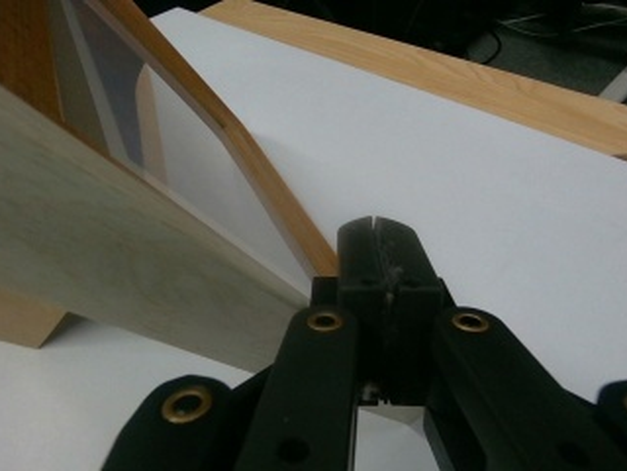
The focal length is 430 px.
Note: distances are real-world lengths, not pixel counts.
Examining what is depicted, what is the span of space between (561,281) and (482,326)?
184 millimetres

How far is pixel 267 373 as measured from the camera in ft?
0.235

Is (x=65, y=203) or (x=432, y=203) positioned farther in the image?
(x=432, y=203)

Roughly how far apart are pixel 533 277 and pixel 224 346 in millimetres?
182

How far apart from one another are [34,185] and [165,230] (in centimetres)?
2.0

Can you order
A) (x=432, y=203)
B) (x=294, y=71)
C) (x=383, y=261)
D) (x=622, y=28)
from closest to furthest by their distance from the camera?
(x=383, y=261), (x=432, y=203), (x=294, y=71), (x=622, y=28)

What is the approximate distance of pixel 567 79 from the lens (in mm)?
1379

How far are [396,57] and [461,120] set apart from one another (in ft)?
0.496

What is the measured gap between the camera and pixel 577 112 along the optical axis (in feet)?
1.129

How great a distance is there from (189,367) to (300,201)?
126 mm

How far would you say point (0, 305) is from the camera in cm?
22.2

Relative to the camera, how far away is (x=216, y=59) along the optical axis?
0.439 metres

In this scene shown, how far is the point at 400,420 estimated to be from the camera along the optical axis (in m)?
0.186

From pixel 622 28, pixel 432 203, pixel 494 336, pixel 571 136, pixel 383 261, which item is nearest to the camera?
pixel 494 336

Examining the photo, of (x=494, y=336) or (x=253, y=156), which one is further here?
(x=253, y=156)

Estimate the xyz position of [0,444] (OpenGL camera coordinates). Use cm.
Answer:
(-14.6, -9.8, -20.4)

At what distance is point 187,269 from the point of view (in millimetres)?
83

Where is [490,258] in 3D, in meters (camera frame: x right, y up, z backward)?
(0.101, -0.013, -0.238)

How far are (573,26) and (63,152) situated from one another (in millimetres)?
1941

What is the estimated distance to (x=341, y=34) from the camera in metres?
0.487

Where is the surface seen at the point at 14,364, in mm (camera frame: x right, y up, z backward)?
(-159, -69, -232)

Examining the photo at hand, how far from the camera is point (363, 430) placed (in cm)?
18.6

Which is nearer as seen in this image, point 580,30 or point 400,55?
point 400,55
